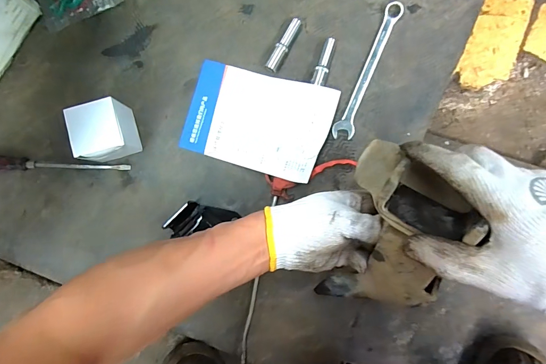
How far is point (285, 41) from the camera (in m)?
0.460
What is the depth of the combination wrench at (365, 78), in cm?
46.6
